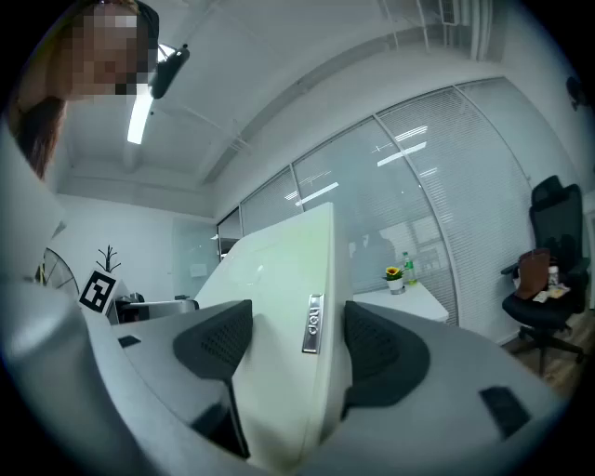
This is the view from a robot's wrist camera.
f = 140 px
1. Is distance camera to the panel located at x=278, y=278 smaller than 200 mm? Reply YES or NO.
YES
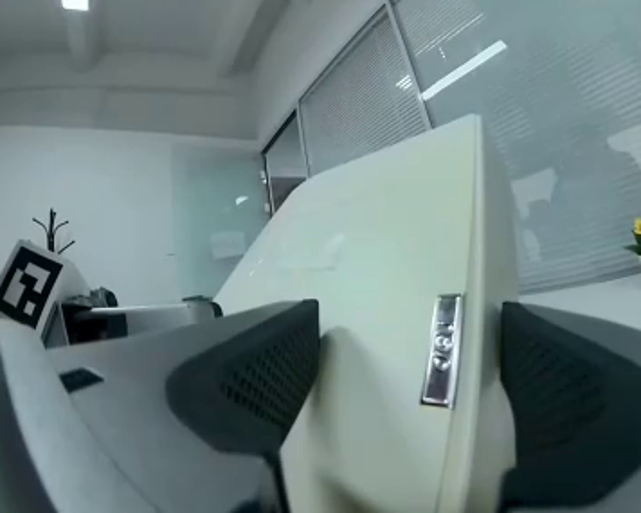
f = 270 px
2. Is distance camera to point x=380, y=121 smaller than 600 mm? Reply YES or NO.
NO
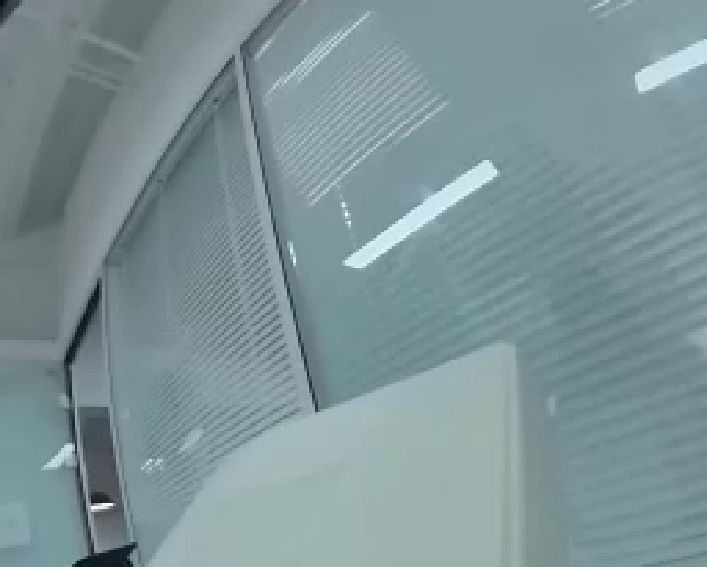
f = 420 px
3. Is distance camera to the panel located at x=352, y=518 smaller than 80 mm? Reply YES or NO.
NO
